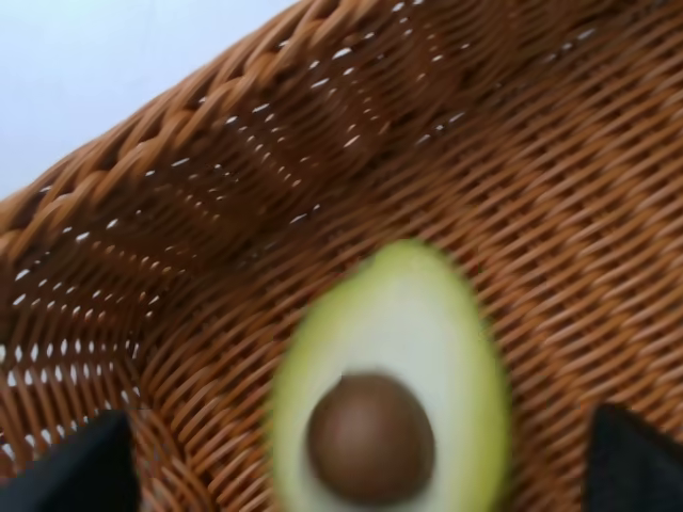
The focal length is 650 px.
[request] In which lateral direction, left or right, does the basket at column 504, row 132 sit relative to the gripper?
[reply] right
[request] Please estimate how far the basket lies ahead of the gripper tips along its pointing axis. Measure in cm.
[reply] 11.2 centimetres
